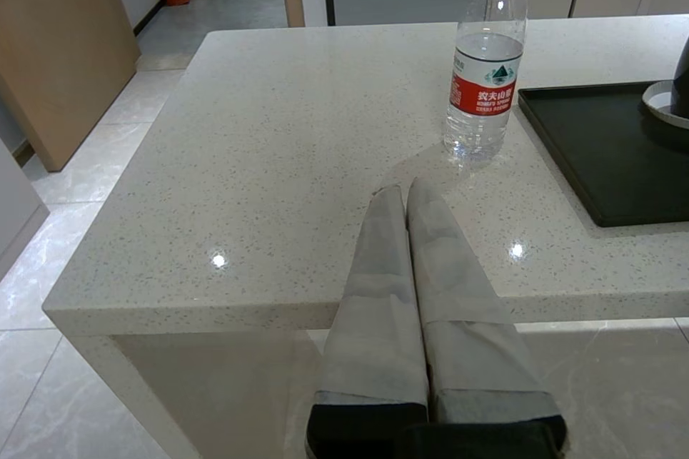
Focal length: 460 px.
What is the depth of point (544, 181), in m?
0.468
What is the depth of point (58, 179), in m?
2.159
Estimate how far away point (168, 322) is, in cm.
38.7
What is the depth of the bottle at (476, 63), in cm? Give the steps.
Actual size ≈ 6.2 cm
Opposite edges: (452, 59), (519, 71)
Size in pixels = √((519 − 452)² + (71 − 59)²) = 68 px
Distance = focal length × actual size / size in pixels = 460 × 6.2 / 68 = 41.9 cm
